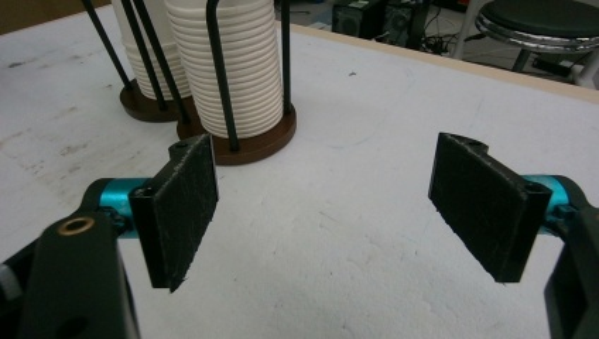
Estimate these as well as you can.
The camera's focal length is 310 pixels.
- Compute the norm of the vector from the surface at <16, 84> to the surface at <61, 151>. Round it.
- approximately 18 centimetres
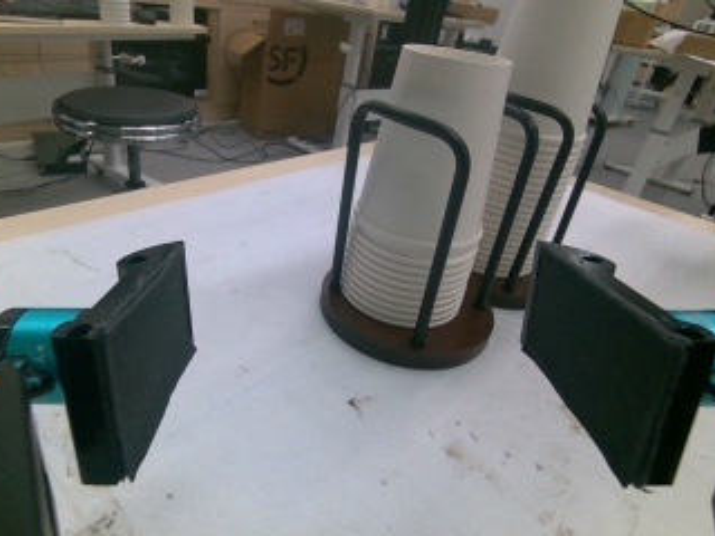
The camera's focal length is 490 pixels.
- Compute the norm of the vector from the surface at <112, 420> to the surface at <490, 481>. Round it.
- approximately 19 centimetres
